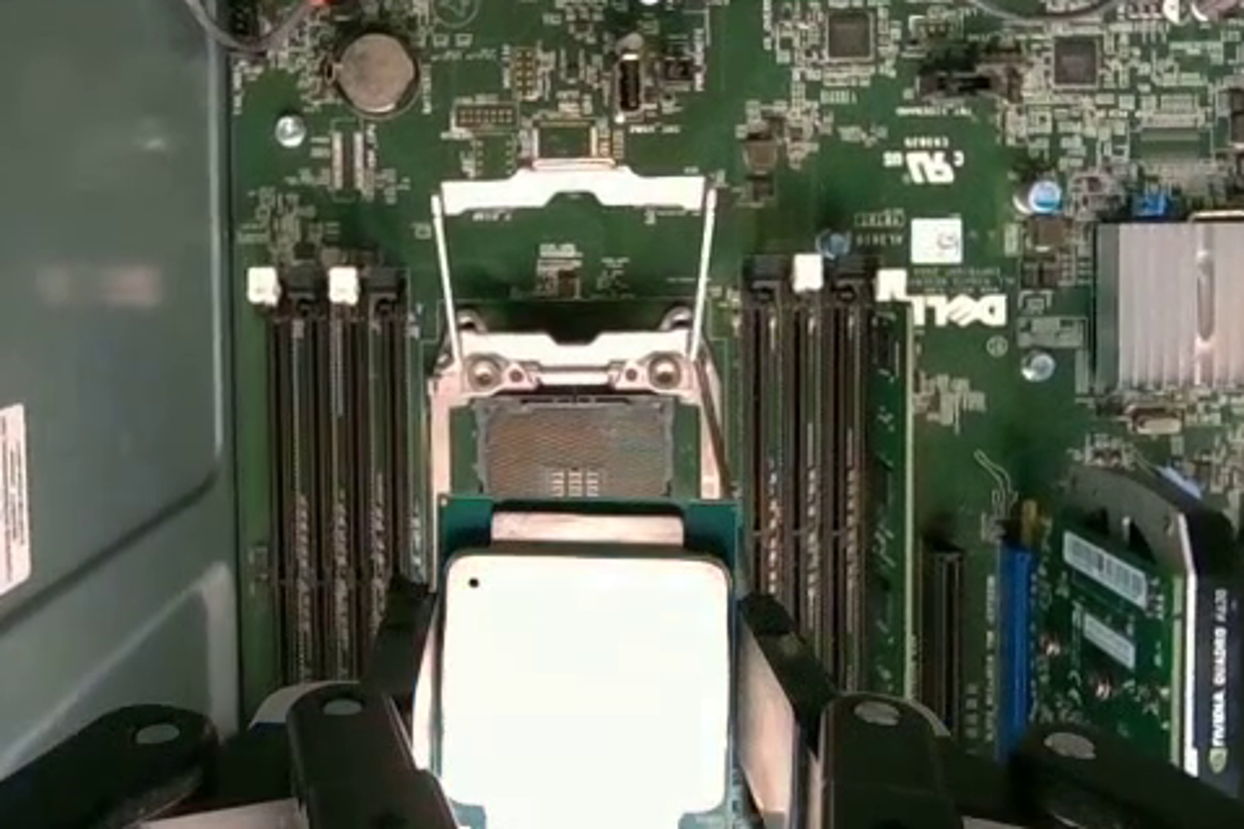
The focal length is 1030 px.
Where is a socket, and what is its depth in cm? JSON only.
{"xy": [575, 448], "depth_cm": 26.8}
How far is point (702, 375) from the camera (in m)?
0.26
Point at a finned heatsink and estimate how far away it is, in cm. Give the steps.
Pixel: (1190, 305)
Endpoints: (1195, 225), (1198, 387)
Size in pixels = sqrt((1198 - 1195)^2 + (387 - 225)^2) = 162 px
Real size: about 4.1 cm
Distance = focal length * real size / size in pixels = 1030 * 4.1 / 162 = 26.1 cm
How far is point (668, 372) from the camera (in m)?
0.27
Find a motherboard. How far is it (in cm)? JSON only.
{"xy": [925, 154], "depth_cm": 26.8}
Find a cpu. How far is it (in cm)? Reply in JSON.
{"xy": [585, 695], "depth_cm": 14.7}
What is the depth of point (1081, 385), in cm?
26.9
